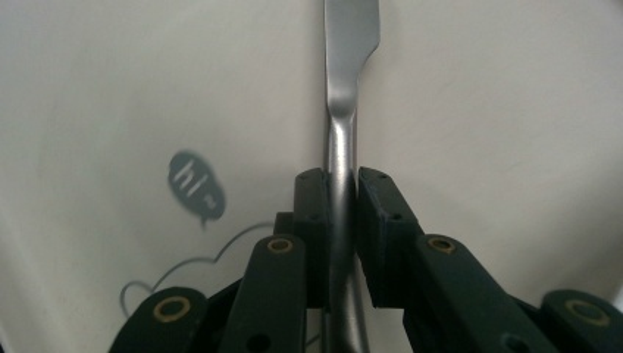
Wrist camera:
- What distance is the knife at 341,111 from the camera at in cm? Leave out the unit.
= 10.7
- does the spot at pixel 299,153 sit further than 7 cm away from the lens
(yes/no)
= yes
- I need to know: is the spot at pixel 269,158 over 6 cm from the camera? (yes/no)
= yes
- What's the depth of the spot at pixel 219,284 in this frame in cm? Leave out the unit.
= 11.9
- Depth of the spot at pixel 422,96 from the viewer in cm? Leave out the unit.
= 12.4
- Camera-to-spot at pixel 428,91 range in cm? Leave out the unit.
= 12.4
